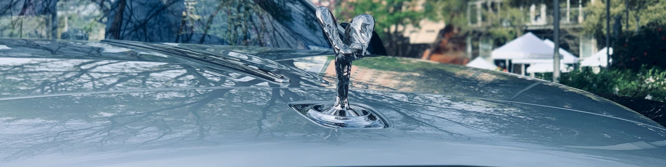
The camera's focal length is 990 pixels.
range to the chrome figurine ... 921 millimeters
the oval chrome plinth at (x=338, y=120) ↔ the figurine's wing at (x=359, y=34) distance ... 89 millimeters
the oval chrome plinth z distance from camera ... 915 millimeters
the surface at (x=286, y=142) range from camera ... 855 millimeters
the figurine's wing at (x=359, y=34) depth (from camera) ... 945 millimeters
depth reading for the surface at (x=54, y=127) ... 866 millimeters
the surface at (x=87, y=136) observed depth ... 850 millimeters
